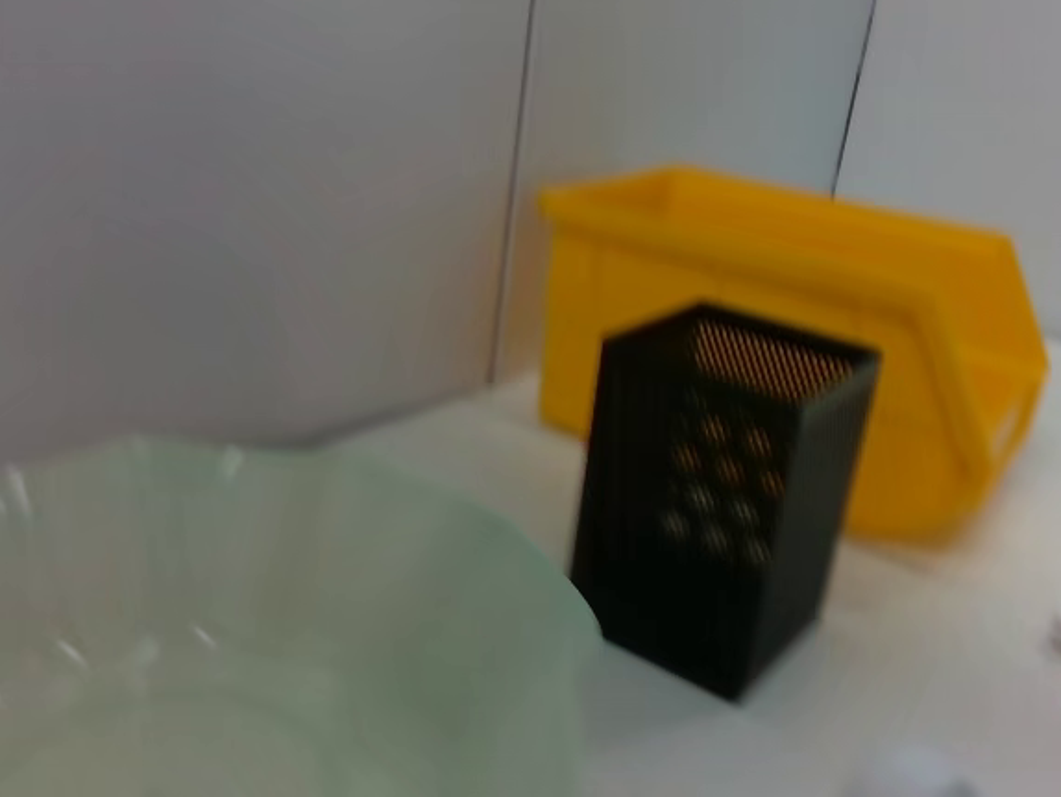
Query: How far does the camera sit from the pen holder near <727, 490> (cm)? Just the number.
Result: 34.7
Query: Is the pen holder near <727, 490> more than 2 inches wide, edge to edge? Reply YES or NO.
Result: YES
